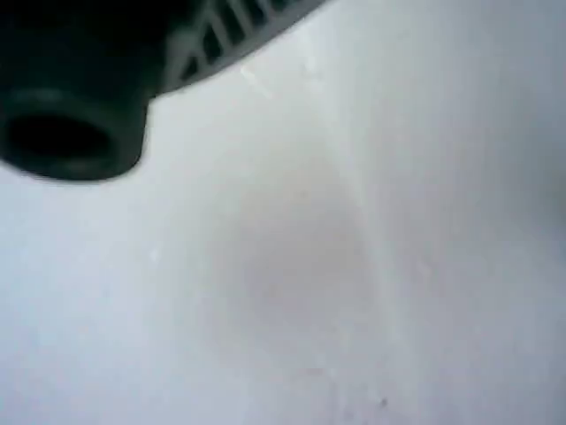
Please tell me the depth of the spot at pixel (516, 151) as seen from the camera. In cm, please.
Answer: Around 22.8cm.
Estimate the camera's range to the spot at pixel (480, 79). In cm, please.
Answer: Around 22.8cm.
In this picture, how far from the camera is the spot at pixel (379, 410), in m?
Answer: Around 0.237m.
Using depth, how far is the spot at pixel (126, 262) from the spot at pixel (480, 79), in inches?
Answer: Around 9.1in.
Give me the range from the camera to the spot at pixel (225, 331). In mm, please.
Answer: Around 241mm.
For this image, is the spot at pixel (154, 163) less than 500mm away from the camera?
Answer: Yes.
